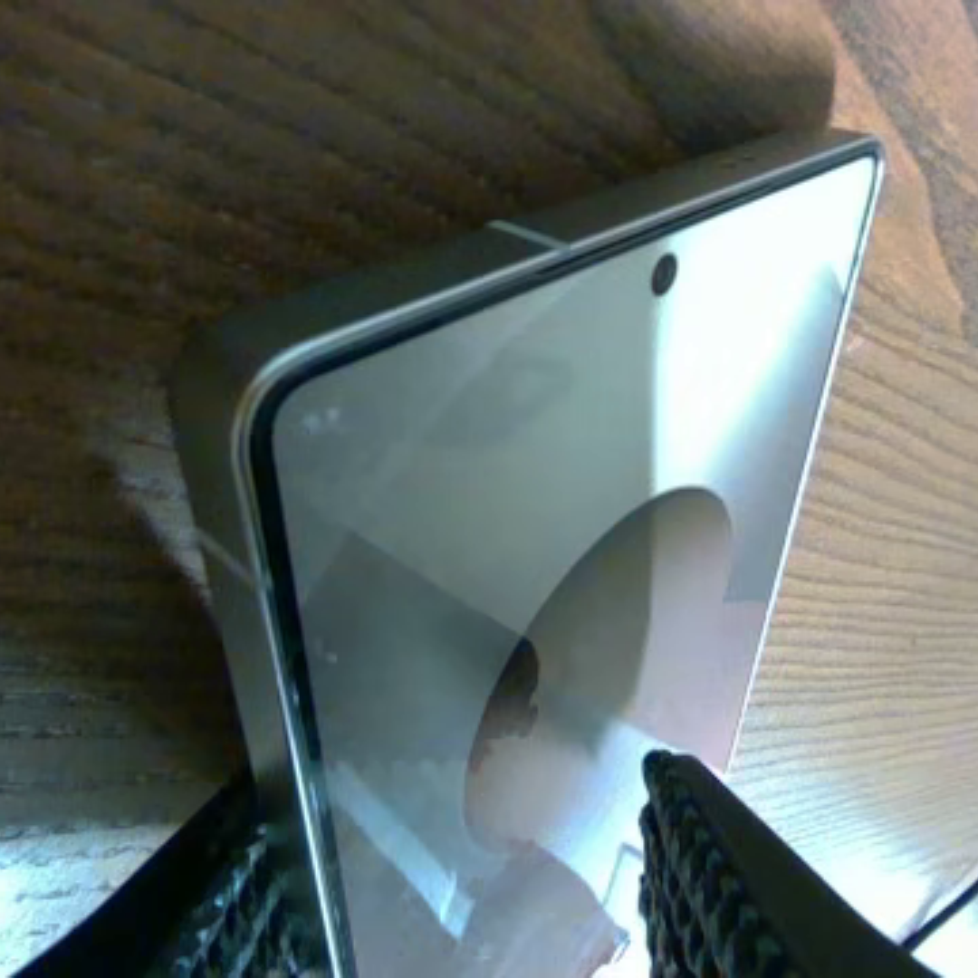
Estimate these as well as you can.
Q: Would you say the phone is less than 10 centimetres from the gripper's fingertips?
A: yes
